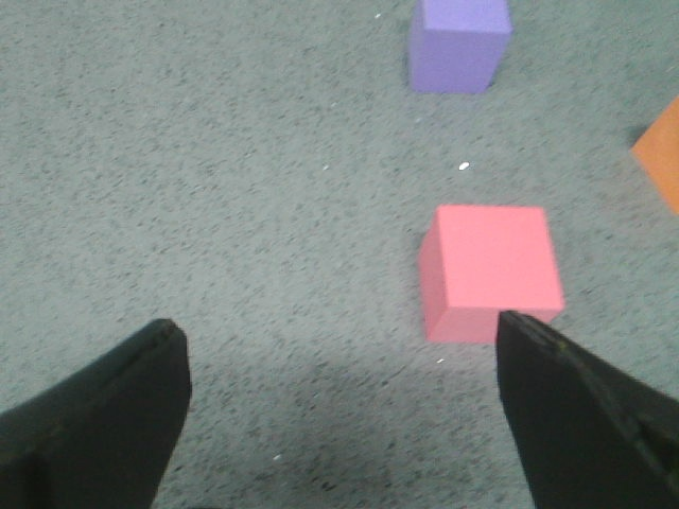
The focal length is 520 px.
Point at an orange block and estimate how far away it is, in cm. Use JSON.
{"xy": [656, 148], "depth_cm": 38.0}
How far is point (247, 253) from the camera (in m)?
0.340
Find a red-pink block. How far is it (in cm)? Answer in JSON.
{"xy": [486, 257], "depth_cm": 28.0}
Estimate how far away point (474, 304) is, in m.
0.266
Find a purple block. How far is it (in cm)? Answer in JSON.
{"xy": [458, 36], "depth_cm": 37.5}
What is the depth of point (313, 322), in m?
0.319
